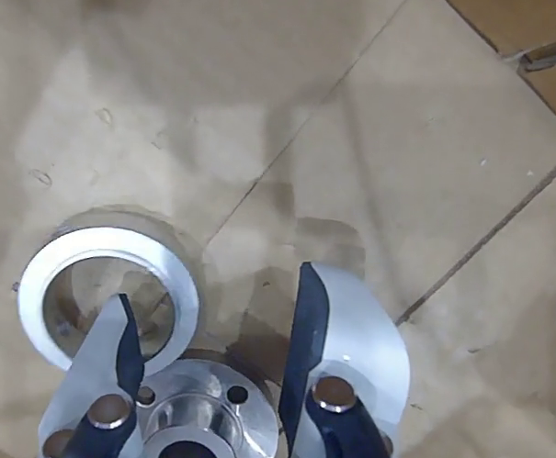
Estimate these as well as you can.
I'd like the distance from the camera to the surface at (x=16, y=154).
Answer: 12.6 centimetres
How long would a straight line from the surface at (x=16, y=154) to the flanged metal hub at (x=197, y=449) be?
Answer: 10.6 centimetres
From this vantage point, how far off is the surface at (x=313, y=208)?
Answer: 13.6 centimetres
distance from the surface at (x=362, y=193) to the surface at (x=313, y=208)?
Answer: 1.5 centimetres
